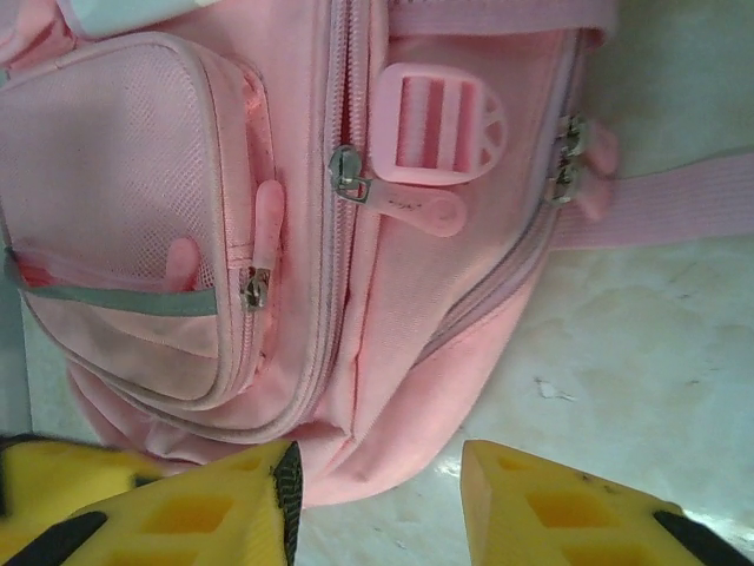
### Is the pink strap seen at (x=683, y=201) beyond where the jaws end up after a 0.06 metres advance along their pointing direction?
yes

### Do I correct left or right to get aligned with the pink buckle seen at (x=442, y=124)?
right

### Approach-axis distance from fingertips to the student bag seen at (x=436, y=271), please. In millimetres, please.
70 millimetres

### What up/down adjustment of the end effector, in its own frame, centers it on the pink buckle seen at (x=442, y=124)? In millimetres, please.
57 millimetres up

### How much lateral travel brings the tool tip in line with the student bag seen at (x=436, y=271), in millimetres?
19 millimetres right

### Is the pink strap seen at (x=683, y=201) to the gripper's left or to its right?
right

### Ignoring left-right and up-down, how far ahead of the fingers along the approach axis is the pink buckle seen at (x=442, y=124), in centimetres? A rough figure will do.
7 centimetres

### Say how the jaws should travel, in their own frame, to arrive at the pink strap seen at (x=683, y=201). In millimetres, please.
108 millimetres right, 30 millimetres up and 90 millimetres forward

